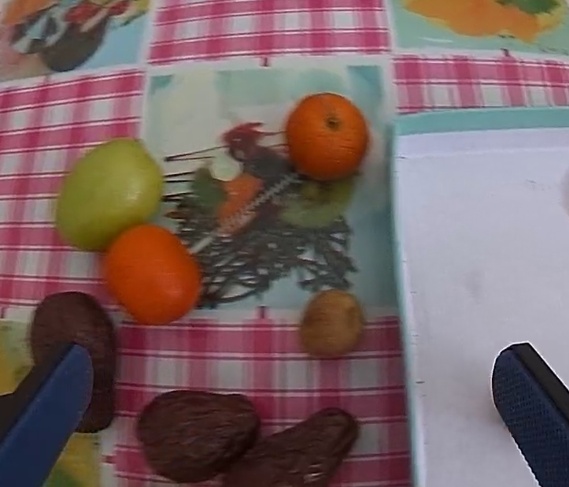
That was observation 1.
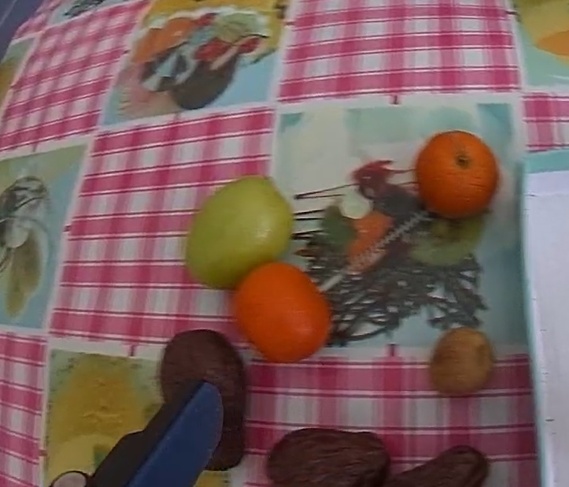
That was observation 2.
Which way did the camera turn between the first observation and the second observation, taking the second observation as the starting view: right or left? right
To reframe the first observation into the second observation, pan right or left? left
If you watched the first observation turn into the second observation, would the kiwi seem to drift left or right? right
